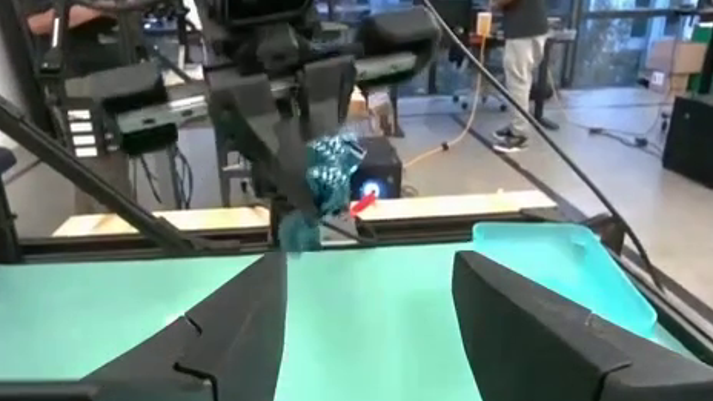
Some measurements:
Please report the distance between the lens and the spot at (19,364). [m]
~0.436 m.
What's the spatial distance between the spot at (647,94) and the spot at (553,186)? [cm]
~246.1 cm.
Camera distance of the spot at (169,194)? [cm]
~163.8 cm.
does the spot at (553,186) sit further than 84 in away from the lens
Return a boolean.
True
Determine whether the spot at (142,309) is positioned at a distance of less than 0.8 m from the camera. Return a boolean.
True
